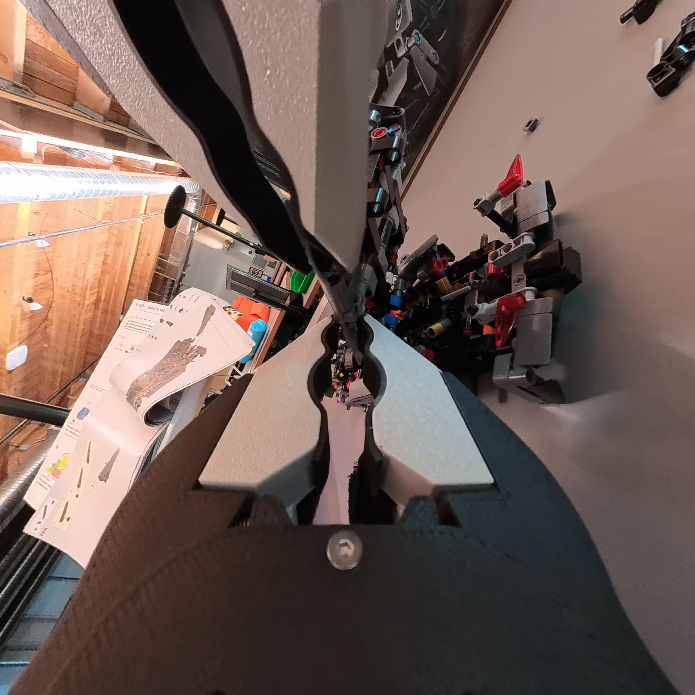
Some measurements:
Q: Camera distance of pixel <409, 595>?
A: Around 0.044 m.
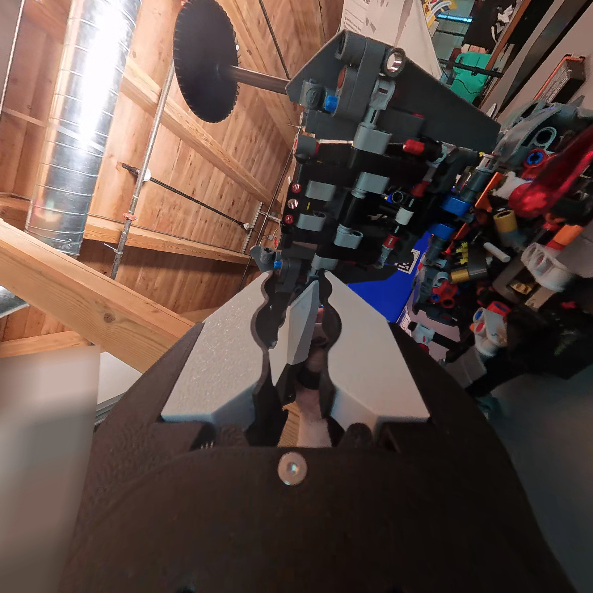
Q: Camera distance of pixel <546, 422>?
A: Around 0.093 m.
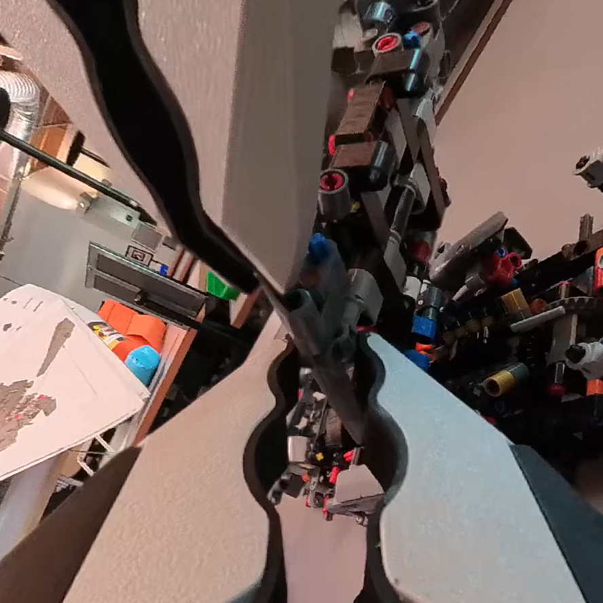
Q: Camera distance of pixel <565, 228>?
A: Around 0.253 m.
